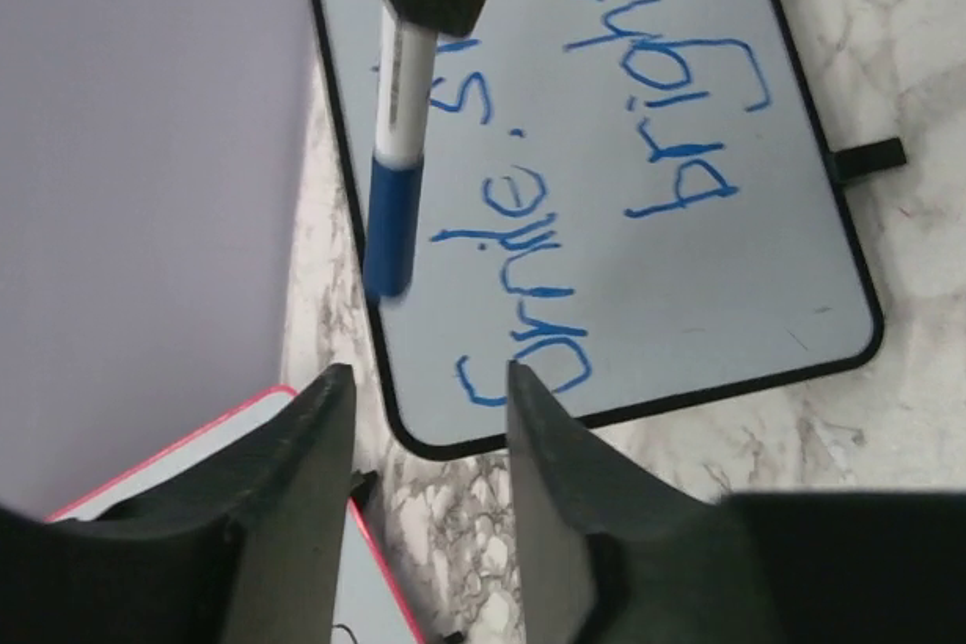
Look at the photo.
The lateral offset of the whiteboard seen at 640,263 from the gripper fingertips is 0.08 meters right.
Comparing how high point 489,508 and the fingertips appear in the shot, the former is lower.
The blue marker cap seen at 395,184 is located 0.04 meters from the end effector's fingertips.
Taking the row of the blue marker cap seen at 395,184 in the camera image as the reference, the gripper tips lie below it.
